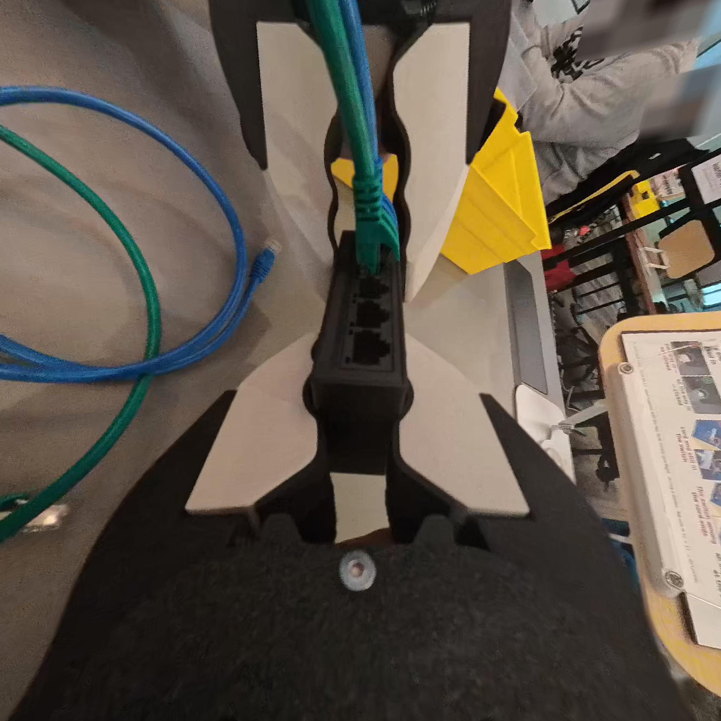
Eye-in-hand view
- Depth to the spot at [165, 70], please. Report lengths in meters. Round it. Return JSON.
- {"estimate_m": 0.22}
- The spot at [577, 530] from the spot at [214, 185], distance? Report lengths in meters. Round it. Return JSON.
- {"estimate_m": 0.24}
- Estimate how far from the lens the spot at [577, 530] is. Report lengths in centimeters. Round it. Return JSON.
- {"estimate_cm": 6}
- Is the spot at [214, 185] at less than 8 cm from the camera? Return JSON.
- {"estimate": false}
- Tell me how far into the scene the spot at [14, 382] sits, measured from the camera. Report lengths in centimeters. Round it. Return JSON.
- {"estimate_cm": 14}
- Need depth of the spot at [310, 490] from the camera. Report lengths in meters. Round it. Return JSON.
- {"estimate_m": 0.07}
